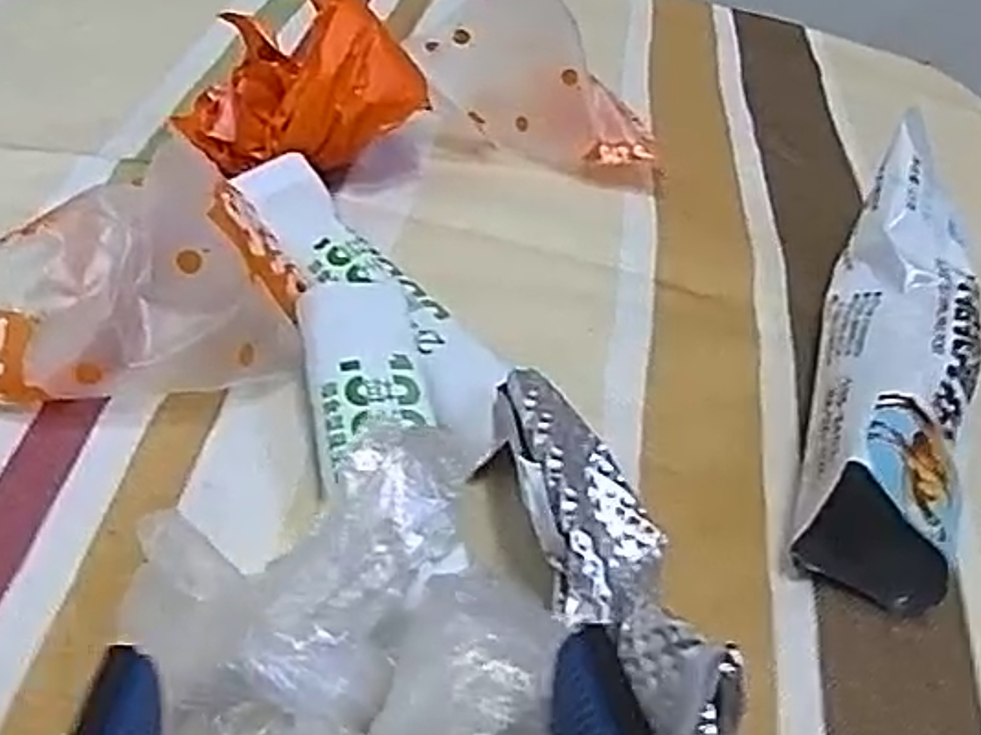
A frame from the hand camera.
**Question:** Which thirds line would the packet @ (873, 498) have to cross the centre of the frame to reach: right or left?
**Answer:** Left.

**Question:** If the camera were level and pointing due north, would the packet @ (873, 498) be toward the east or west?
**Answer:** East.

